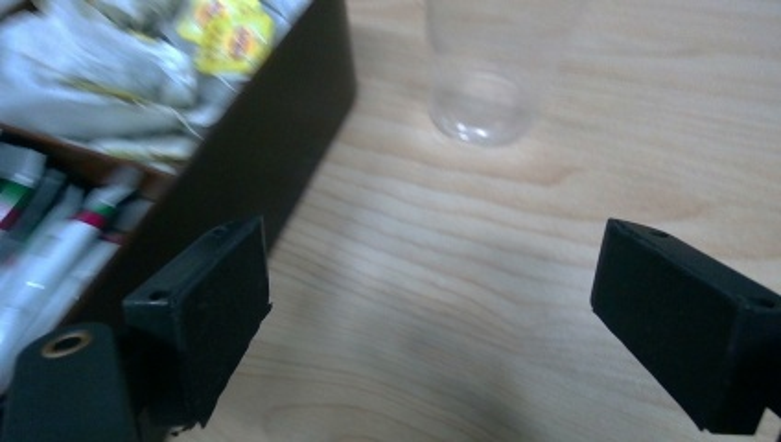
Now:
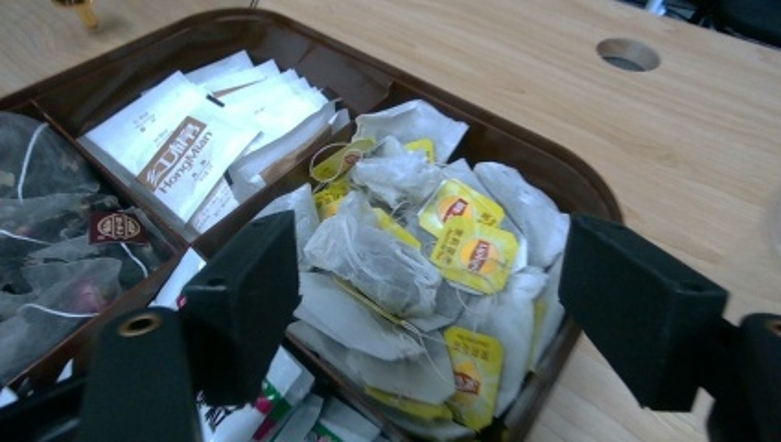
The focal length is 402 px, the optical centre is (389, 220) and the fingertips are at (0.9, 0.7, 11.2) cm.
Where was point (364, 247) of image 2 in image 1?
[89, 41]
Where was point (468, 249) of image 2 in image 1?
[227, 40]
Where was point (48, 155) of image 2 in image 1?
out of view
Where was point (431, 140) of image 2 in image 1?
out of view
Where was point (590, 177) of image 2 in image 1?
out of view
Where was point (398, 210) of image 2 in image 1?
[148, 24]
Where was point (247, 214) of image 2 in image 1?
out of view
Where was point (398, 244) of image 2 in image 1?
[139, 41]
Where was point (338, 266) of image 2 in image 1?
[65, 65]
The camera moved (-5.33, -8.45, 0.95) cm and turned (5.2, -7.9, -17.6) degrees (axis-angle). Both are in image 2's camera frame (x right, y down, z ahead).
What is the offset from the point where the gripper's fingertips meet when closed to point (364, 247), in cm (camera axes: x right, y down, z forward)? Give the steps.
Match in image 1: (89, 41)
Lens distortion: small
Corrected for the turn = (89, 41) rotated by (-5.2, 7.9, 17.6) degrees = (230, 30)
Disparity in y = 30 − 247 = -217 px
Pixels from centre = 30 − 220 = -190 px
Depth = (focal length × move down − pixels from centre × move ahead) ÷ disparity = (402 × (-8.45) − (-190) × 0.95) ÷ (-217) = (-3396.9 − (-180.5)) ÷ (-217) = -3216.4 ÷ (-217) = 14.8 cm
Right of the camera = (x − centre x) × depth ÷ focal length = (364 − 389) × 14.8 ÷ 402 = -0.9 cm
Down from the camera = (y − centre y) × depth ÷ focal length = (247 − 220) × 14.8 ÷ 402 = 1.0 cm
Offset = (right, down, depth) − fingertips = (-0.9, 1.0, 14.8) − (0.9, 0.7, 11.2) = (-1.8, 0.3, 3.6) cm
Would closing now pinch that exact spot? no
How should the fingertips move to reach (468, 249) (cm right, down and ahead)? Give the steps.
Match in image 1: (227, 40)
Lens distortion: small
Corrected for the turn = (227, 40) rotated by (-5.2, 7.9, 17.6) degrees = (344, 58)
Disparity in y = 58 − 249 = -191 px
Pixels from centre = 58 − 220 = -162 px
Depth = (focal length × move down − pixels from centre × move ahead) ÷ disparity = (402 × (-8.45) − (-162) × 0.95) ÷ (-191) = (-3396.9 − (-153.9)) ÷ (-191) = -3243 ÷ (-191) = 17.0 cm
Right of the camera = (x − centre x) × depth ÷ focal length = (468 − 389) × 17.0 ÷ 402 = 3.3 cm
Down from the camera = (y − centre y) × depth ÷ focal length = (249 − 220) × 17.0 ÷ 402 = 1.2 cm
Offset = (right, down, depth) − fingertips = (3.3, 1.2, 17.0) − (0.9, 0.7, 11.2) = (2.4, 0.5, 5.8) cm
Would closing now pinch that exact spot? no
